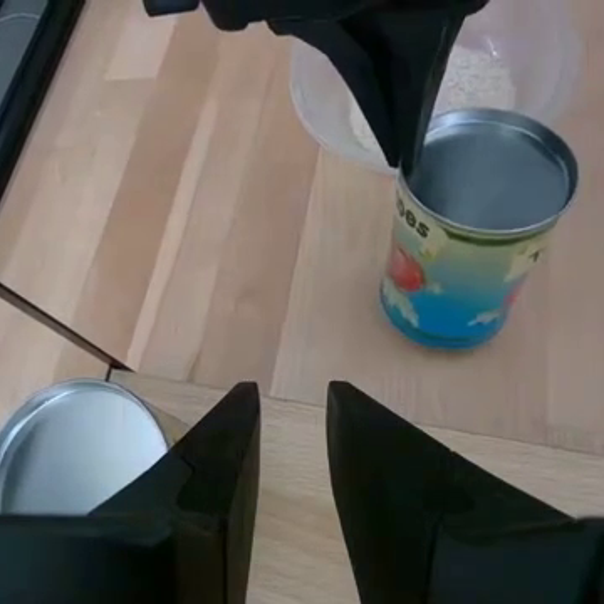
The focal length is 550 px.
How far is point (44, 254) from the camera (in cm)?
39.1
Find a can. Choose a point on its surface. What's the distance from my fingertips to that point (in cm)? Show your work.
Where the fingertips would meet: pixel (290, 403), depth: about 11.0 cm
Can: pixel (487, 190), depth: about 21.8 cm
Ahead = object depth - fingertip depth = 21.8 - 11.0 = 10.8 cm
Right of the fingertips: about 9.0 cm
Down from the fingertips: about -6.7 cm
Total distance = sqrt(ahead^2 + right^2 + down^2) = sqrt(10.8^2 + 9.0^2 + (-6.7)^2) = 15.6 cm
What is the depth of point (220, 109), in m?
0.402
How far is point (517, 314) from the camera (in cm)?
29.0
